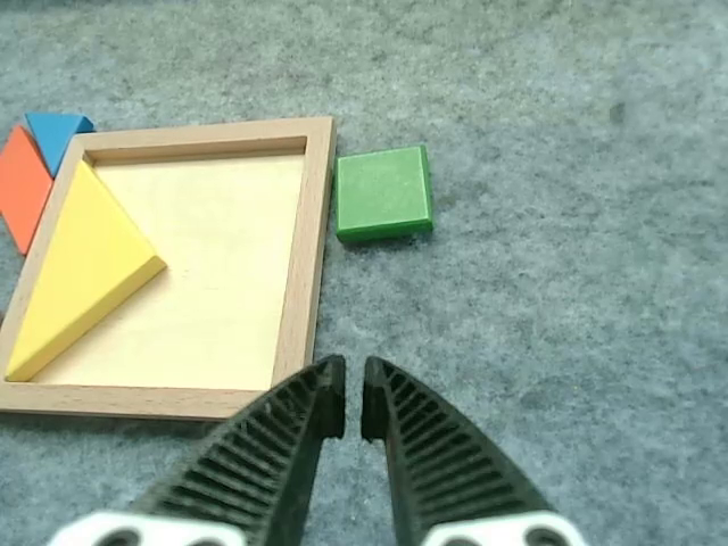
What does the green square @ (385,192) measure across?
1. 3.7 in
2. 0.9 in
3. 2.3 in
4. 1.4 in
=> 4. 1.4 in
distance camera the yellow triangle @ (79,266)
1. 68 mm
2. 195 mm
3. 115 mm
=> 2. 195 mm
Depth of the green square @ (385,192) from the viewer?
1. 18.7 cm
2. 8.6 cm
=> 1. 18.7 cm
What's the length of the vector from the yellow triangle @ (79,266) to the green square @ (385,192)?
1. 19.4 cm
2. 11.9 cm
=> 2. 11.9 cm
